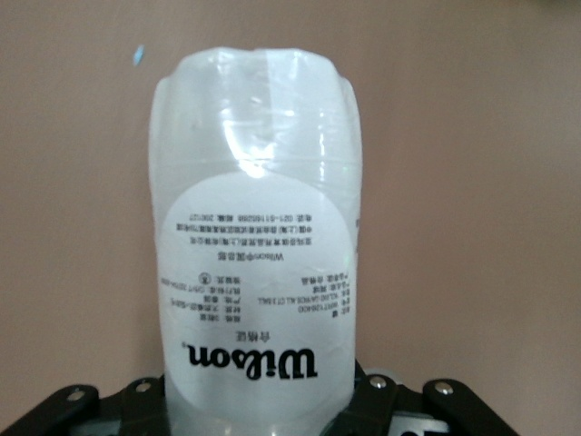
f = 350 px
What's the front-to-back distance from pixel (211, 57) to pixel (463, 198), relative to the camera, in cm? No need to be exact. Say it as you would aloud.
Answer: Fourteen centimetres.
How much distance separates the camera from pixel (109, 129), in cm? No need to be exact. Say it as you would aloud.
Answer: Nineteen centimetres.
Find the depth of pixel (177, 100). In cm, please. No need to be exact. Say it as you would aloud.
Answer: Ten centimetres.
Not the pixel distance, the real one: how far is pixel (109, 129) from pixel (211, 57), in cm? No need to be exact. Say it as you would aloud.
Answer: Twelve centimetres.
